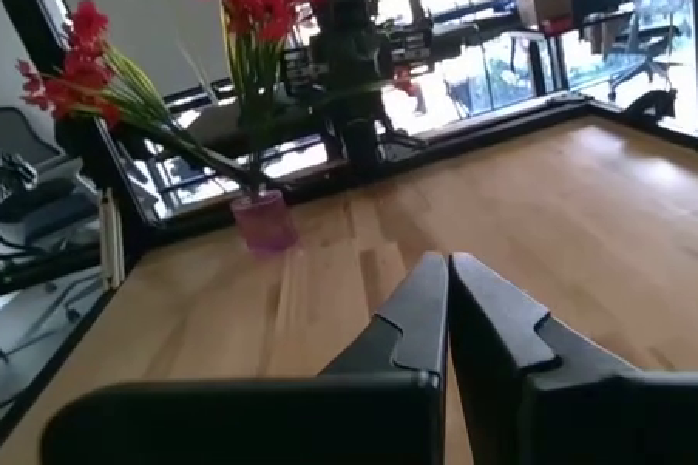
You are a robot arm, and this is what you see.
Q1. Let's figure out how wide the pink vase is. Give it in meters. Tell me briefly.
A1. The pink vase: about 0.064 m.

